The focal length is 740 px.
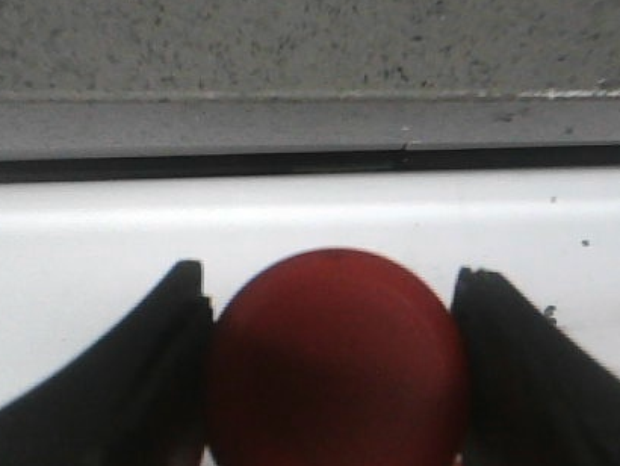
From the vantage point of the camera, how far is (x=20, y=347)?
29.5cm

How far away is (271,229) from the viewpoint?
1.021ft

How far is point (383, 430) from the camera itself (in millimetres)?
104

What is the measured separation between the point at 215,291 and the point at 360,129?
0.315 ft

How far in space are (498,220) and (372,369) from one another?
226 millimetres

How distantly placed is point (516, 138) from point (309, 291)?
185mm

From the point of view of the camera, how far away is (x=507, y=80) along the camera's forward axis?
0.753 ft

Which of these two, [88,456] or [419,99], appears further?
[419,99]

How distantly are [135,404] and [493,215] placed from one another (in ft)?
0.84

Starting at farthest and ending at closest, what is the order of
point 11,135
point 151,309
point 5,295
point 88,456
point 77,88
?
1. point 5,295
2. point 11,135
3. point 77,88
4. point 151,309
5. point 88,456

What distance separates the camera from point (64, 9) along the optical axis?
22.6 centimetres

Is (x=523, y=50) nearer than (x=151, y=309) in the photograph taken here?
No

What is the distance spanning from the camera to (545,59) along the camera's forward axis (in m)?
0.23

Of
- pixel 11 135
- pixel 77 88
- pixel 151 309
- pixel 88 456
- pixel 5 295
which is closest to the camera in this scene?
pixel 88 456

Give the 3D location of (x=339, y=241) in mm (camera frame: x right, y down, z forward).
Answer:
(12, 3, 311)

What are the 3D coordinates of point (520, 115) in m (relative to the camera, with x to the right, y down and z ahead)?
(0.071, -0.039, 0.243)

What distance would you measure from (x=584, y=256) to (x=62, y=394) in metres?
0.27

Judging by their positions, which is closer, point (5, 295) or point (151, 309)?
point (151, 309)

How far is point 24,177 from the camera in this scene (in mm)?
310

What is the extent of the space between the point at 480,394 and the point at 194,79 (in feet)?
0.49

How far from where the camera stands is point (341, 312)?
0.347 feet

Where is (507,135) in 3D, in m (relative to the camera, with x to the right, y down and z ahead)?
(0.072, -0.035, 0.264)

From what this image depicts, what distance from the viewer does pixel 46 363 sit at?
29.4 cm
